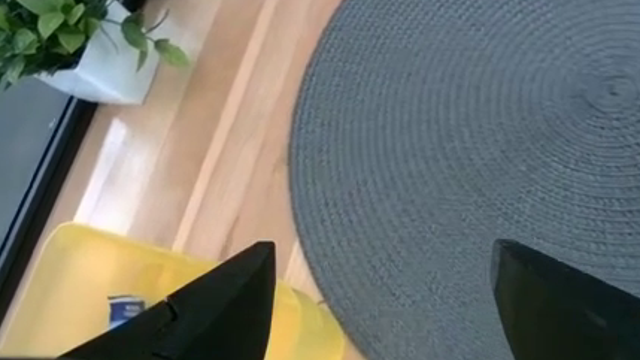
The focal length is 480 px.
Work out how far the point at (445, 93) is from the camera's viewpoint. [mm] 285 mm
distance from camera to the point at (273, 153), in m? 0.325 m
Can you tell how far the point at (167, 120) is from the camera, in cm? 38.4 cm
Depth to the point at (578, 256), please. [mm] 223 mm
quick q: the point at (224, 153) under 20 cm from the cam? no
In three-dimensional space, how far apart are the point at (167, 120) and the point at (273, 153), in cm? 11.2 cm
